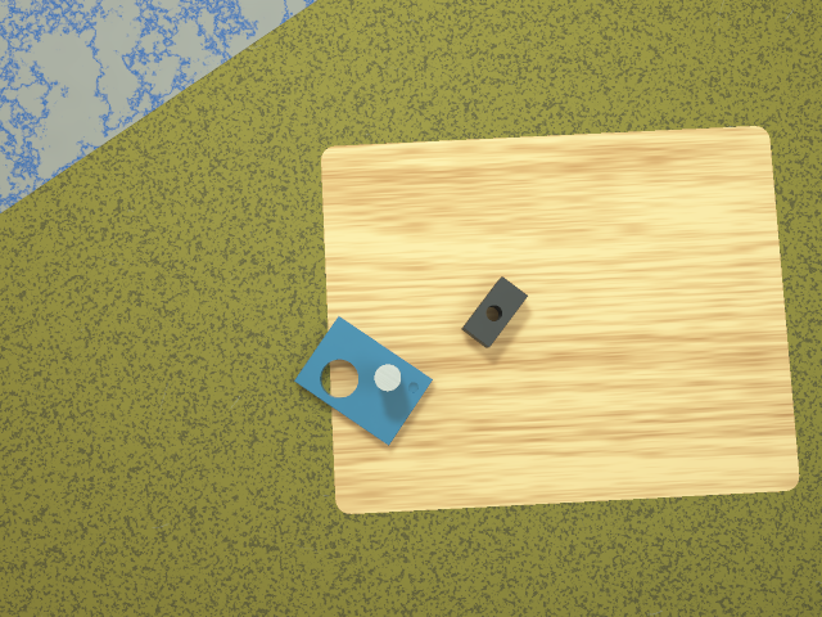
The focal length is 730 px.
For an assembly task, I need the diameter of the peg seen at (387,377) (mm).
25
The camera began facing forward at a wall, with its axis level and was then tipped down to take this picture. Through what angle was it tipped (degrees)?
86
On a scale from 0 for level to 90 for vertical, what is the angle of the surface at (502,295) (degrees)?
0
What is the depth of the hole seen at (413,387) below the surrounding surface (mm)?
4
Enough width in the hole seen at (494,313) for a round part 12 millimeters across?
Yes
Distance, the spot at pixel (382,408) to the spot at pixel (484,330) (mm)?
129
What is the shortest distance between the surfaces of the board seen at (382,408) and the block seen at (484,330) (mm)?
59
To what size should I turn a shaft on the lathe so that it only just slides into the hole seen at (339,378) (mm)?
39
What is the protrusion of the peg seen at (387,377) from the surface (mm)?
50
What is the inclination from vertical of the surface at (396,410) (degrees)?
90
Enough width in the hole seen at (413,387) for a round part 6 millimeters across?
Yes
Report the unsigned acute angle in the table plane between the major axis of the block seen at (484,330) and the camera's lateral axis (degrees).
53
